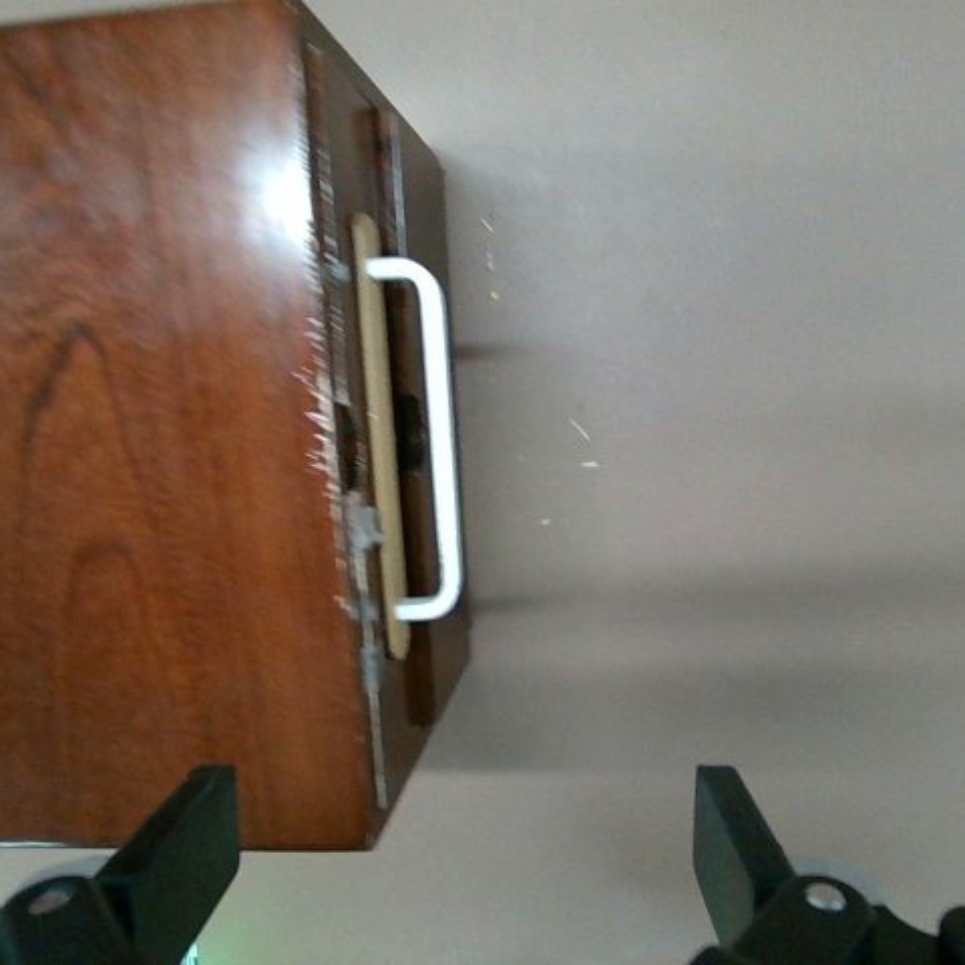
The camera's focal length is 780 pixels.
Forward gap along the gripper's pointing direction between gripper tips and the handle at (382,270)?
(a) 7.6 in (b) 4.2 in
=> a
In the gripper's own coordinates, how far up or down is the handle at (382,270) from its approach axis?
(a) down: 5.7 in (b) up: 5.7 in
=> b
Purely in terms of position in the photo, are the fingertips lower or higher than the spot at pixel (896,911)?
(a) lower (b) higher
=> b
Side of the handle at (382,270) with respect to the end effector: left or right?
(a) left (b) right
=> a
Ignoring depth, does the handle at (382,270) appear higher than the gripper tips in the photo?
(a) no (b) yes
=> b
